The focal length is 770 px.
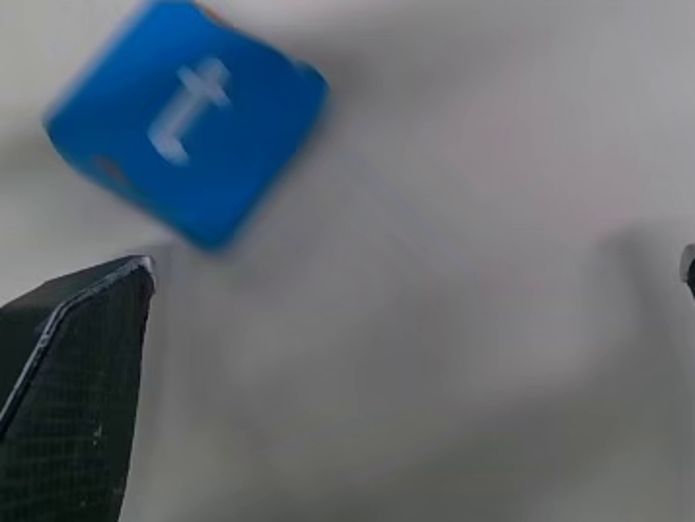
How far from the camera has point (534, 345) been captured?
113 millimetres

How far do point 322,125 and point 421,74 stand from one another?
20 millimetres

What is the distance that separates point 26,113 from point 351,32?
54mm

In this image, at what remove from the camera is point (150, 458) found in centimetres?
10.1

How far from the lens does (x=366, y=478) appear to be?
10.3 cm

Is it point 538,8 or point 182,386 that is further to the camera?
point 538,8

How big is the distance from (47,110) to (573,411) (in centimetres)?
9.0

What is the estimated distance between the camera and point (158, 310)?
0.109 m

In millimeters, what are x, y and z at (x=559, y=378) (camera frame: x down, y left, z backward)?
(17, -31, -111)

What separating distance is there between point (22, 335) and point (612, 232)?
0.088 m

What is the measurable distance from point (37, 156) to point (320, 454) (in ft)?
0.198

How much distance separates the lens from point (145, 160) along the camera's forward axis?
0.111m

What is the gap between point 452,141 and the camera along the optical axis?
124 mm

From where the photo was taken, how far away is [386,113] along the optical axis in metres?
0.124

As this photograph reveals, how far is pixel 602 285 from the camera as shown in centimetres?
11.7

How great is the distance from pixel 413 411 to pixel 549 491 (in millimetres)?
21

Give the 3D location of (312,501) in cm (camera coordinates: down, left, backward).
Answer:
(3.2, 0.5, -10.1)

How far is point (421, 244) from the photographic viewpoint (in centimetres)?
11.7

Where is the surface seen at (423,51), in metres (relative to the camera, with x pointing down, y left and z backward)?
(-0.036, -0.013, -0.129)

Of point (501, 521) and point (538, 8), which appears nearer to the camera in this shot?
point (501, 521)
